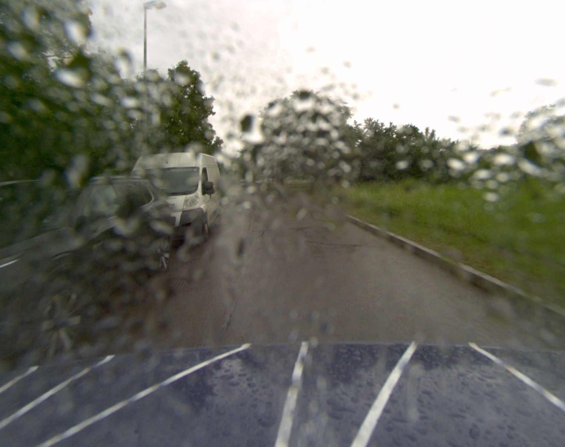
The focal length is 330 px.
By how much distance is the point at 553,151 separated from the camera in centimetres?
2225

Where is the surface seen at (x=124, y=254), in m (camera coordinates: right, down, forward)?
(-2.07, 0.39, 4.59)

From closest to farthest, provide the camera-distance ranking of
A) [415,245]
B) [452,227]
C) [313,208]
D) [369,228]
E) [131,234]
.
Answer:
[131,234] → [415,245] → [452,227] → [369,228] → [313,208]

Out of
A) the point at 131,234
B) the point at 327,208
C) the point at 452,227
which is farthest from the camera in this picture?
the point at 327,208

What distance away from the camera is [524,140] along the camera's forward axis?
2607 cm

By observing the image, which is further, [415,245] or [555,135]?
[555,135]

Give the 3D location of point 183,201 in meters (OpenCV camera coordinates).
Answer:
(-2.39, -0.57, 8.23)

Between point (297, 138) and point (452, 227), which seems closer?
point (452, 227)

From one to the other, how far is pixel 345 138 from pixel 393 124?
20518mm

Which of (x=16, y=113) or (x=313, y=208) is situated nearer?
(x=16, y=113)

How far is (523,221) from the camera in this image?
746cm

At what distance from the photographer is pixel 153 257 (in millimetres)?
5524

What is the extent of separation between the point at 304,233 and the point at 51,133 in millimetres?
6413

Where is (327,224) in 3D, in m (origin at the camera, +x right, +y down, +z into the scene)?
(1.65, 0.02, 11.72)

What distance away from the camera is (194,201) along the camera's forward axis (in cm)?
832

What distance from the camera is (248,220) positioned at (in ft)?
43.1

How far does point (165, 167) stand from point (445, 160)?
74.8 ft

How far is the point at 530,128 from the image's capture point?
25.4 meters

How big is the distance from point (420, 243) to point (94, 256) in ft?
20.0

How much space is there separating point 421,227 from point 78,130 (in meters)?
8.06

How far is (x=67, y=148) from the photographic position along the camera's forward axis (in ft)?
21.3

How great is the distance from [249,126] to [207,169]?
31.1 m

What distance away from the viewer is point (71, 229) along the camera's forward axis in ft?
17.9
